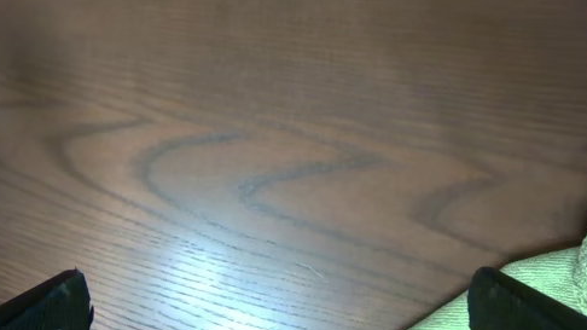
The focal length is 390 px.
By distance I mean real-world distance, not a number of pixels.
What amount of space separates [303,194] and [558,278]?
6.85 inches

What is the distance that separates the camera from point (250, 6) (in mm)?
325

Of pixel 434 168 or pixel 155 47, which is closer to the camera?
pixel 434 168

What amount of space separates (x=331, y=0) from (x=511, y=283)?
0.907ft

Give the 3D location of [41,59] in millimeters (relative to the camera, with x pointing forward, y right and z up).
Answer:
(364, -245, 102)

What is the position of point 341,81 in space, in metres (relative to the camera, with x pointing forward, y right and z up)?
(0.307, 0.037, 0.065)

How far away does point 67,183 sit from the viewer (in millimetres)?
351

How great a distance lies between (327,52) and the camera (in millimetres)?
310

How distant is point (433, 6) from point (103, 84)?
0.288 meters

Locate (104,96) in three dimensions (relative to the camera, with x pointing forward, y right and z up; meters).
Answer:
(0.348, -0.173, 0.063)

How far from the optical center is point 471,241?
11.16 inches

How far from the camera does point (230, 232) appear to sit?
318 millimetres

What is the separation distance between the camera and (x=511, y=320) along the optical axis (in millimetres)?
82

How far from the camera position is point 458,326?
26.6 cm

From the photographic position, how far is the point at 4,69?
372mm

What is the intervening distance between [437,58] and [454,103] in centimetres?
3.6

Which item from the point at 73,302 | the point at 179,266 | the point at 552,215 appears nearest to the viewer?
the point at 73,302

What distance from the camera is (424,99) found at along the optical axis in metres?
0.295

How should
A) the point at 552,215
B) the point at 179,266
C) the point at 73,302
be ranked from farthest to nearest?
1. the point at 179,266
2. the point at 552,215
3. the point at 73,302

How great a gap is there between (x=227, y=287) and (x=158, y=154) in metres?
0.126

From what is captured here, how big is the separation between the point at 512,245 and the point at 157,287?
27.5 centimetres

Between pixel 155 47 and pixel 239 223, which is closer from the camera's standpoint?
pixel 239 223

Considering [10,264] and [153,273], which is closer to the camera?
[153,273]
